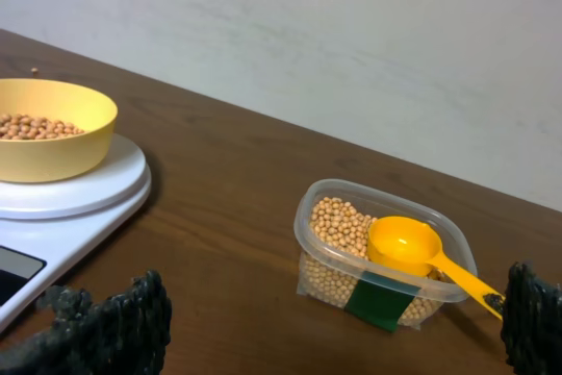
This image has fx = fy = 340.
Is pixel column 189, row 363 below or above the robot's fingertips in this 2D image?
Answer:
below
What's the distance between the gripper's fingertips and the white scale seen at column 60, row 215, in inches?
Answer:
approximately 10.6 in
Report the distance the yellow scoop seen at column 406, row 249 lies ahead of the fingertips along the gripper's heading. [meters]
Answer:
approximately 0.183 m
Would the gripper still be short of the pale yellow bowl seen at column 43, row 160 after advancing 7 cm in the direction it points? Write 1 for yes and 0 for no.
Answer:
1
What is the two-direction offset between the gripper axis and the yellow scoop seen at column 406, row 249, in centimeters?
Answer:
right 6.8 cm, down 10.8 cm
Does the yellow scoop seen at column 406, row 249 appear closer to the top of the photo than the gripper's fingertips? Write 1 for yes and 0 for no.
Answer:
1
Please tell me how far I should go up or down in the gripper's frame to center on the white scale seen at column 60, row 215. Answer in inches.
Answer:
down 2.3 in
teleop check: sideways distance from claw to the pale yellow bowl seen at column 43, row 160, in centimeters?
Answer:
left 21.3 cm
